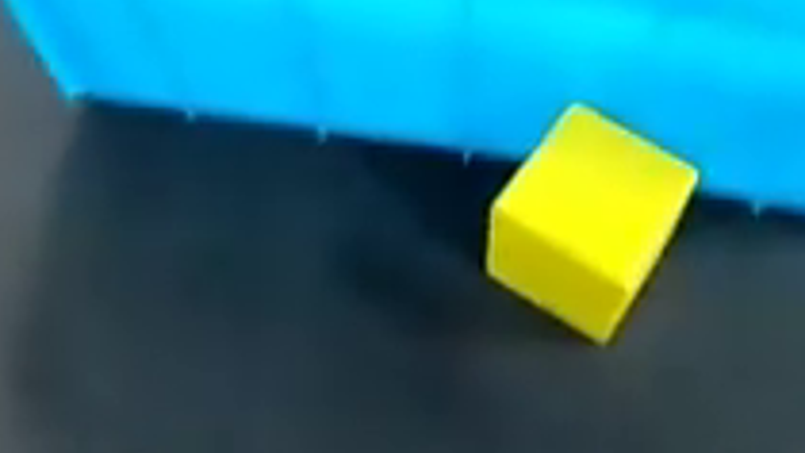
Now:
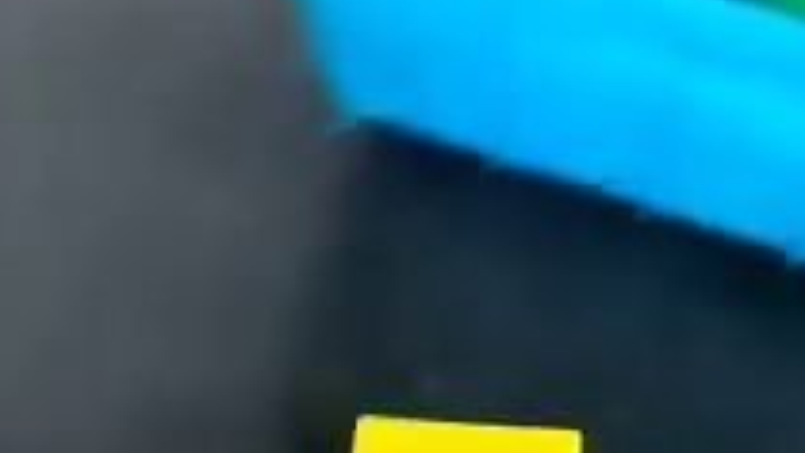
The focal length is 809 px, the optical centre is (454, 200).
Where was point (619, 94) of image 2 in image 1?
[251, 15]
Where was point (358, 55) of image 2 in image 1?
[50, 35]
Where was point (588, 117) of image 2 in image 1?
[240, 46]
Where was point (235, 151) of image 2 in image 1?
out of view
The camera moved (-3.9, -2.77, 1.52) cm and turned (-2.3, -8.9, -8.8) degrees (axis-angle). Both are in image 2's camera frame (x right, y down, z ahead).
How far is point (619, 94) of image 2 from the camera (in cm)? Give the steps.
Match in image 1: (251, 15)
Lens distortion: too large to triangulate
Estimated depth ≈ 14.0 cm
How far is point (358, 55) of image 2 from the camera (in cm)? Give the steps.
Match in image 1: (50, 35)
Lens distortion: too large to triangulate
Estimated depth ≈ 16.7 cm
